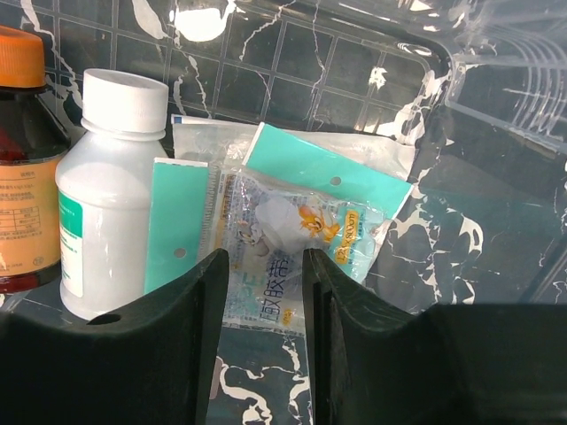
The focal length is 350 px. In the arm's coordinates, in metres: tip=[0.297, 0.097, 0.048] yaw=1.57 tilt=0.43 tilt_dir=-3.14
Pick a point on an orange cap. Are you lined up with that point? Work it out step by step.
Orange cap: pixel (22, 62)
Spot straight below the gripper: (265, 254)
Error right in the picture ≈ -0.085 m
Error up in the picture ≈ 0.075 m
Picture right, in the arm's axes = (cos(yaw), sin(yaw)) = (cos(1.57), sin(1.57)) = (0.001, 1.000)
Picture up, in the arm's axes = (-sin(yaw), cos(yaw)) = (-1.000, 0.001)
Move = error right * picture right + error up * picture up = -0.085 * (0.001, 1.000) + 0.075 * (-1.000, 0.001) = (-0.075, -0.085) m
Goal = tip + move = (0.297, 0.097) + (-0.075, -0.085) = (0.222, 0.012) m
Length of the move = sqrt((-0.075)^2 + (-0.085)^2) = 0.113 m
Lined up (within 0.02 m)? 0.113 >= 0.02, so no
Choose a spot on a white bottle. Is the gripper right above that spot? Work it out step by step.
White bottle: pixel (103, 177)
Spot straight below the gripper: (265, 254)
Error right in the picture ≈ -0.058 m
Error up in the picture ≈ 0.038 m
Picture right, in the arm's axes = (cos(yaw), sin(yaw)) = (cos(1.57), sin(1.57)) = (0.001, 1.000)
Picture up, in the arm's axes = (-sin(yaw), cos(yaw)) = (-1.000, 0.001)
Move = error right * picture right + error up * picture up = -0.058 * (0.001, 1.000) + 0.038 * (-1.000, 0.001) = (-0.038, -0.058) m
Goal = tip + move = (0.297, 0.097) + (-0.038, -0.058) = (0.259, 0.039) m
Length of the move = sqrt((-0.038)^2 + (-0.058)^2) = 0.069 m
Lined up (within 0.02 m)? 0.069 >= 0.02, so no
